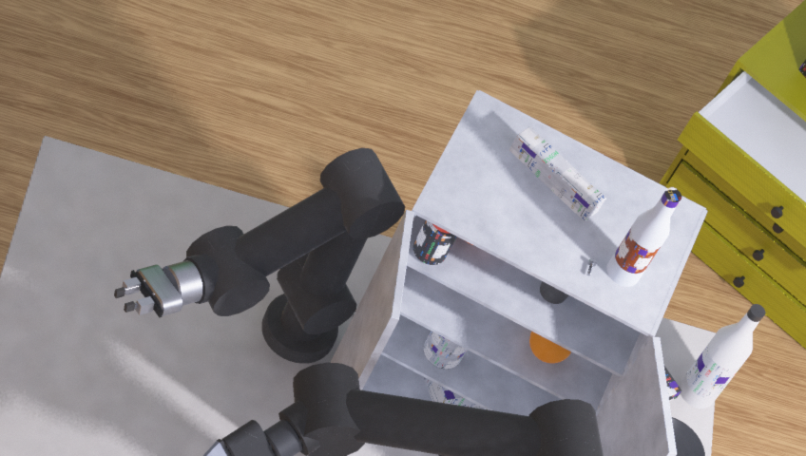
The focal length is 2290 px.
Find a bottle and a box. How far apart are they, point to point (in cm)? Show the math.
Bottle: at (720, 360), depth ≈ 438.2 cm
Box: at (557, 174), depth ≈ 396.1 cm
Difference across the image ≈ 48.6 cm
Depth difference = 438.2 - 396.1 = 42.1 cm
Distance = √(difference across the image² + depth difference²) = √(48.6² + 42.1²) = 64.3 cm
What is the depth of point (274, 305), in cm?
432.2
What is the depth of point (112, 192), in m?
4.407
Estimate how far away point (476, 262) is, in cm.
403.0
